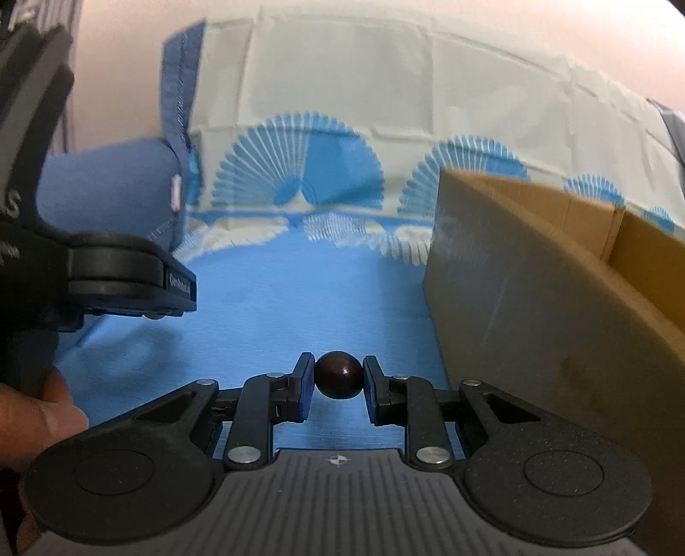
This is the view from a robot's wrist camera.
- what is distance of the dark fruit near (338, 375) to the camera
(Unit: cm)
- Depth: 13.0 cm.
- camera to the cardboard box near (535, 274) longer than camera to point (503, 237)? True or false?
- False
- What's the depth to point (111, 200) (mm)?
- Approximately 272 mm.
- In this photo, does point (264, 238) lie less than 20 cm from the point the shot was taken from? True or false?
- False
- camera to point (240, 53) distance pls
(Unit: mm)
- I'd estimate 415 mm.
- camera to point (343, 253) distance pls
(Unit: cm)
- The depth is 39.4 cm.
